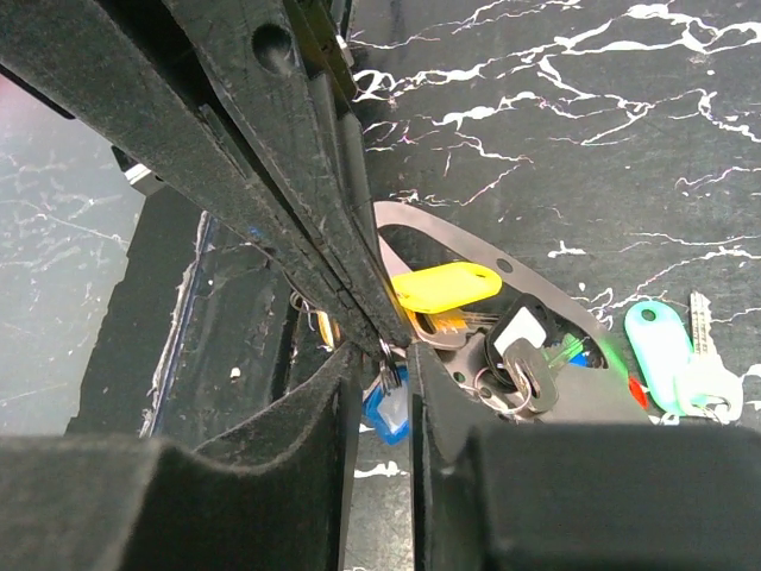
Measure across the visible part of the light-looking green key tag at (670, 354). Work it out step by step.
True size ≈ 2.2 cm
Edge pixels: (640, 366), (691, 347)
Apparent size = √((691 − 640)² + (366 − 347)²) = 54 px
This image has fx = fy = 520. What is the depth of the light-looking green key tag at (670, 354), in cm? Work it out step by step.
Distance from the camera = focal length × true size / apparent size = 520 × 2.2 / 54 = 21.2 cm
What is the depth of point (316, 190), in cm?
11.7
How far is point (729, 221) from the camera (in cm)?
22.5
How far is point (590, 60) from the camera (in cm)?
28.5
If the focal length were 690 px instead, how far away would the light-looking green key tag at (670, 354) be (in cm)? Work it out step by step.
Distance from the camera = focal length × true size / apparent size = 690 × 2.2 / 54 = 28.1 cm
